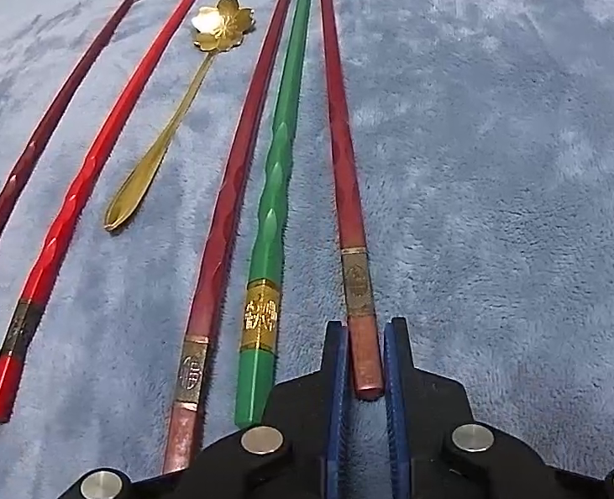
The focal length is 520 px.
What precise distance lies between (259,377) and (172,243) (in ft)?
0.178

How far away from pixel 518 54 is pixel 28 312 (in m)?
0.192

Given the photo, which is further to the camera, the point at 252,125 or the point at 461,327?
the point at 252,125

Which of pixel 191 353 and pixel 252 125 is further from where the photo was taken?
pixel 252 125

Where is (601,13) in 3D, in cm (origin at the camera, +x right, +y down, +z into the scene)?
(12.2, -9.8, 17.6)

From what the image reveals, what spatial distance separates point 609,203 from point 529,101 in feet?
0.156

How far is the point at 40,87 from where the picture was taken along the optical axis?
0.227 metres

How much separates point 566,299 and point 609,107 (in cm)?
7.7

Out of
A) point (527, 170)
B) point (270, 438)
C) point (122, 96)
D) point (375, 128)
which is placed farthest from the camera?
point (122, 96)

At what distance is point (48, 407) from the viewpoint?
13.4 cm

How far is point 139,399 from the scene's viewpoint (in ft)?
0.428

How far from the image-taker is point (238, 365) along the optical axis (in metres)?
0.131

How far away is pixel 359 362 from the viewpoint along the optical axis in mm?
121

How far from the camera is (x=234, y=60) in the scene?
203 millimetres

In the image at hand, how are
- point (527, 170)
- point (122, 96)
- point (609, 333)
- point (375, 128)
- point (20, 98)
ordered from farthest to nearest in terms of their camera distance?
point (20, 98), point (122, 96), point (375, 128), point (527, 170), point (609, 333)

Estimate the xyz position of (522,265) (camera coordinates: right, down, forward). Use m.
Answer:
(0.056, 0.005, 0.129)

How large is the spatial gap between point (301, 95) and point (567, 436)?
5.56 inches

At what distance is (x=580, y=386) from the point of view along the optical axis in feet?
0.353

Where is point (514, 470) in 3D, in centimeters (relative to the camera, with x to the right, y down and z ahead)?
(2.9, 3.2, 6.5)

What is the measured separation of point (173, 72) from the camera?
208 millimetres

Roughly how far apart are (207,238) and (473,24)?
131mm

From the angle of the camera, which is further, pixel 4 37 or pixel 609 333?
pixel 4 37

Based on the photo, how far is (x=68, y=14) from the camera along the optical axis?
27.0 cm
